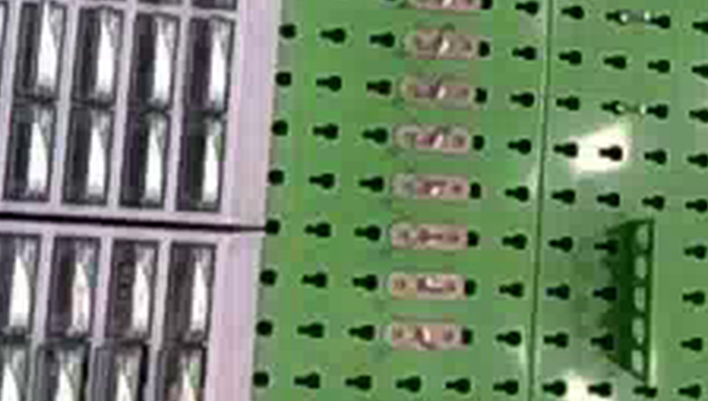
- Please report the distance between the lens and pixel (361,52).
- Roughly 0.708 m from the viewpoint.
- Looking at this photo, what's the depth of pixel (396,156)?
- Somewhere near 0.700 m.
- Tell me the distance between the camera and pixel (327,102).
- Roughly 0.707 m from the viewpoint.
- If I'm looking through this camera, how far away is pixel (102,52)?
- Its depth is about 0.562 m.
- How far does pixel (93,320) lie from the point of view of this shot?
- Around 0.546 m.
- Would you say pixel (165,89) sits under 0.2 m away from the camera? (yes/no)
- no
- Need depth of pixel (124,99) from the camera.
- Close to 0.559 m.
